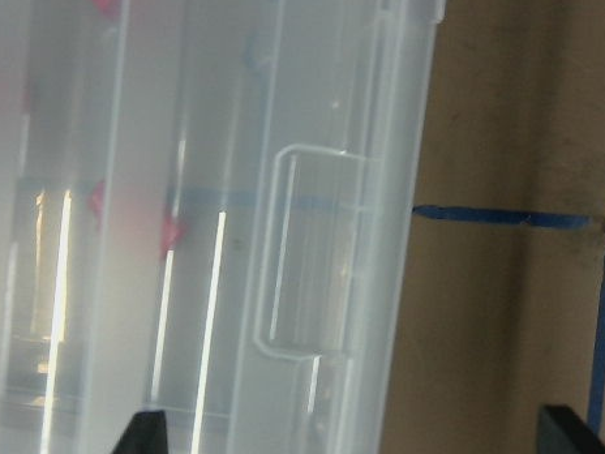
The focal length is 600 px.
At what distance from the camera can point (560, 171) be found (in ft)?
1.342

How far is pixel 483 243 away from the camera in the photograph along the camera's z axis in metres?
0.416

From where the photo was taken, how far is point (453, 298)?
42.1cm

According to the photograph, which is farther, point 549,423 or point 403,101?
point 403,101

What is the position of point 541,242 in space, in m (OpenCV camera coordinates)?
(0.165, 0.010, 0.415)

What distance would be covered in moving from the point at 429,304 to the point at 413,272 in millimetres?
25

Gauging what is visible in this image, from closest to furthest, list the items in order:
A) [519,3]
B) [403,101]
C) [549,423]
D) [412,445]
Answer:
1. [549,423]
2. [403,101]
3. [519,3]
4. [412,445]

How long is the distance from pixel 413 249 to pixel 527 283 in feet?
0.268

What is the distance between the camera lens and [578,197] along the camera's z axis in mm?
410

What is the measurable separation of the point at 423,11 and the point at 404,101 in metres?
0.035

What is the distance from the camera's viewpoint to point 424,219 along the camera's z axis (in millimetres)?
416

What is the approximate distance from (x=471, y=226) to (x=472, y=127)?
6.8cm

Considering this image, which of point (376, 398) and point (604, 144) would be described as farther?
point (604, 144)

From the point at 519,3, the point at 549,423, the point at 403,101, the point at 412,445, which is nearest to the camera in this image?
the point at 549,423

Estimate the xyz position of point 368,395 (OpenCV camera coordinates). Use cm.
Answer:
(2.8, 7.1, 25.6)

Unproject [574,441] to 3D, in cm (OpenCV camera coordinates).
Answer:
(5.7, 4.5, 12.7)

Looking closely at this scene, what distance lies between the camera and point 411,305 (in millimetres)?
423

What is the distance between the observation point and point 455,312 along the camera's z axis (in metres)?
0.422

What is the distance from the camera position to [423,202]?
415 mm

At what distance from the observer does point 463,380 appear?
427mm

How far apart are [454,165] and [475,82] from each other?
0.189 ft

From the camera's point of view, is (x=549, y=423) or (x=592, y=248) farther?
(x=592, y=248)

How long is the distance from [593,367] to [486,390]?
7.6cm
